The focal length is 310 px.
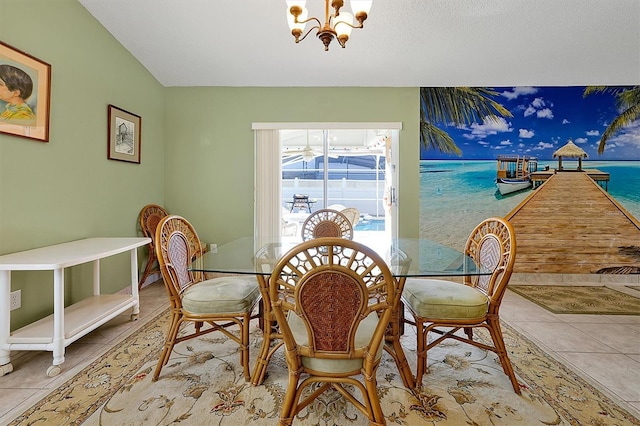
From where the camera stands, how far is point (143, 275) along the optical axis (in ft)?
11.2

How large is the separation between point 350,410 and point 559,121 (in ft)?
14.8

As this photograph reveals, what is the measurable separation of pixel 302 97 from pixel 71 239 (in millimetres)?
2880

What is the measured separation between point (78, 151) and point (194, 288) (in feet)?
5.62

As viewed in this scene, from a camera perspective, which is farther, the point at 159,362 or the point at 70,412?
the point at 159,362

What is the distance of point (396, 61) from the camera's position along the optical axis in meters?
3.29

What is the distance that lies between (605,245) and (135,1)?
576 cm

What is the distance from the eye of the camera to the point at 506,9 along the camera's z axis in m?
2.49

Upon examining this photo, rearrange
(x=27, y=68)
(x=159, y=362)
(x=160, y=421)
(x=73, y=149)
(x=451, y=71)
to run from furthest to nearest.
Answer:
(x=451, y=71)
(x=73, y=149)
(x=27, y=68)
(x=159, y=362)
(x=160, y=421)

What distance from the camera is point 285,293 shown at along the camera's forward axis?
1.68m

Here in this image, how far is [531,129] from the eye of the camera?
4.07m

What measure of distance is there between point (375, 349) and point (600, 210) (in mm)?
4451

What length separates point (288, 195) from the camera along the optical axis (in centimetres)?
427

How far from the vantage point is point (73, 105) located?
8.07 feet

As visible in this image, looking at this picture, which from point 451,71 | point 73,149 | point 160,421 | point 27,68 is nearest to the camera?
point 160,421

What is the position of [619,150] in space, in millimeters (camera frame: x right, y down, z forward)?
(3957, -826, 4043)

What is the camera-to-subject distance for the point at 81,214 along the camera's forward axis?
2.54 metres

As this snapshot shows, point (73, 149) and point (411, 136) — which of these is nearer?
point (73, 149)

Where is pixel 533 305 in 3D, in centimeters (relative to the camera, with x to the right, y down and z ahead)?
(213, 92, 305)

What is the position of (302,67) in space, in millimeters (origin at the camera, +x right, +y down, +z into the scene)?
(-196, -1631, 3430)

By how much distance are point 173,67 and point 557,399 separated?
4332 mm

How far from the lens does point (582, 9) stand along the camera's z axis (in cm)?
248

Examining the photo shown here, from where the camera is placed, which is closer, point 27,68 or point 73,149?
point 27,68
